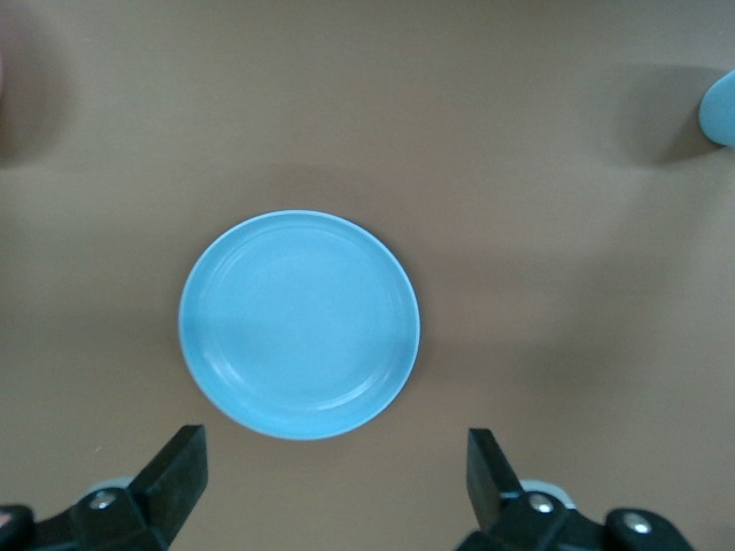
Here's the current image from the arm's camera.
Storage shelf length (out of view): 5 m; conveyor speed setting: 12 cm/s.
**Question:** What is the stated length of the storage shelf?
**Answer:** The stated length of the storage shelf is 5 m.

**Question:** Give the depth of point [698, 98] relative to the camera.
**Answer:** Roughly 35.4 centimetres.

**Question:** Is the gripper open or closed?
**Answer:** The gripper is open.

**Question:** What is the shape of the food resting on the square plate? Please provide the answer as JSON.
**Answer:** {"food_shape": null, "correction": "The plate is round rather than square, and it is empty."}

**Question:** what depth is the blue plate at pixel [299, 324] at
**Answer:** I'd say 38.5 centimetres.

**Question:** how far between point [36, 364] and the blue plate at pixel [299, 324]
**Answer:** Straight line: 24.5 centimetres.

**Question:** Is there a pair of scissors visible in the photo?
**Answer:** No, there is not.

